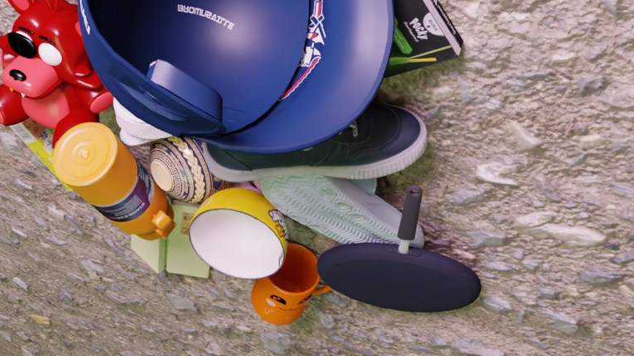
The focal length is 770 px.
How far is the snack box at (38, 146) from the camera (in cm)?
108.1
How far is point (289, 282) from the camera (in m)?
1.01
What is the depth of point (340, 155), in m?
0.71
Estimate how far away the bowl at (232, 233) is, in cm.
90.8
